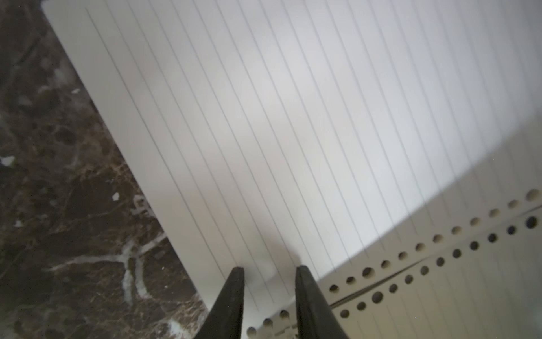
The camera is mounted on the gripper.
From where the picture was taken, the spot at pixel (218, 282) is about 103mm away.
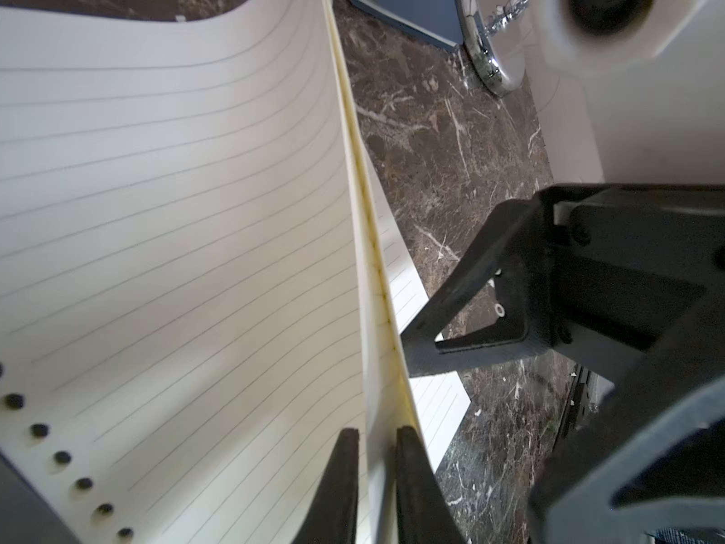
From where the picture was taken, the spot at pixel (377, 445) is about 87mm away.
